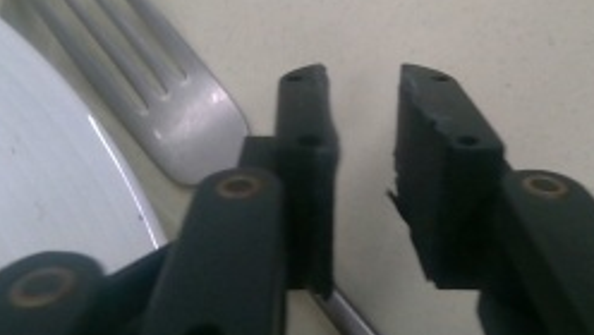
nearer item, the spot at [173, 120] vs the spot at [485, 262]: The spot at [485, 262].
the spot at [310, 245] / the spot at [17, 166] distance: 5.7 cm.
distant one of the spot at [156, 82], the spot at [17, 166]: The spot at [156, 82].
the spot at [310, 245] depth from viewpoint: 8.3 cm.
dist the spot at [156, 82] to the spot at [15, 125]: 3.6 cm.
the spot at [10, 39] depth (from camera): 9.7 cm.
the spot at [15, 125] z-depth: 9.8 cm.
